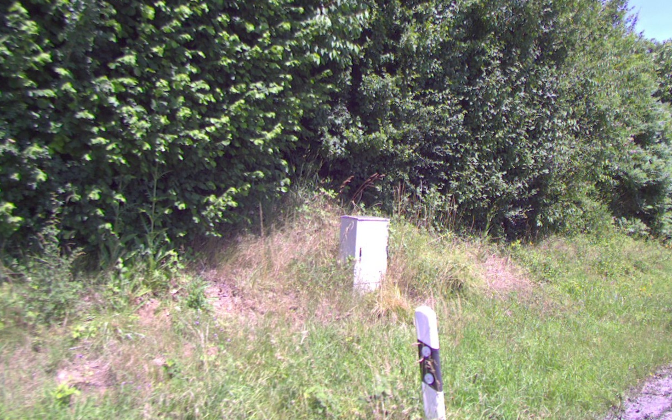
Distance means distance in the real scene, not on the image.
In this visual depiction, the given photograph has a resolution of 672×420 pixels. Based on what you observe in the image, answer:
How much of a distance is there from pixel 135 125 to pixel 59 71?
0.74 meters

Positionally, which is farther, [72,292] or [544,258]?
[544,258]

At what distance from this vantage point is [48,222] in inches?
192

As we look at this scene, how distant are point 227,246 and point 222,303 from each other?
3.10 feet

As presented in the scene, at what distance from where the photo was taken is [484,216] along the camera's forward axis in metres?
11.5

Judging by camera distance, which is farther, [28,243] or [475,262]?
[475,262]

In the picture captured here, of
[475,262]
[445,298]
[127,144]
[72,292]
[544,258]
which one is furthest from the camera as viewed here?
[544,258]

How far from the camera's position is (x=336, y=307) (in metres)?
6.50

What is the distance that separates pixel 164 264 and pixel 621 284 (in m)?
9.62

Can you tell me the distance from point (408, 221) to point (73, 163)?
6037mm

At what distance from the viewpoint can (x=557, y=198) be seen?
12.9 m

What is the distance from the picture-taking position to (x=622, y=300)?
408 inches

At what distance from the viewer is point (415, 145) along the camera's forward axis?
9.80 meters

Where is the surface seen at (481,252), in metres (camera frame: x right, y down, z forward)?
(2.58, 0.73, 9.68)

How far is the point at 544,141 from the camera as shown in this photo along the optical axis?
37.5 ft

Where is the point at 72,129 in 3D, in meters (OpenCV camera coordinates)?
(-2.34, -0.68, 4.81)

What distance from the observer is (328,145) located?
8440 millimetres

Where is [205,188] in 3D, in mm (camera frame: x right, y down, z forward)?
(-1679, -256, 7007)

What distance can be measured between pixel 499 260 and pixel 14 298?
8135mm

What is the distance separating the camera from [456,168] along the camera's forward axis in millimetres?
10530

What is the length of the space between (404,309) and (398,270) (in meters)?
0.77

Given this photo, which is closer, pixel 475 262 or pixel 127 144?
pixel 127 144

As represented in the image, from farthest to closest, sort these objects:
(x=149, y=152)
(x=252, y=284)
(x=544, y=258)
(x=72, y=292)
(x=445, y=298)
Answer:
1. (x=544, y=258)
2. (x=445, y=298)
3. (x=252, y=284)
4. (x=149, y=152)
5. (x=72, y=292)
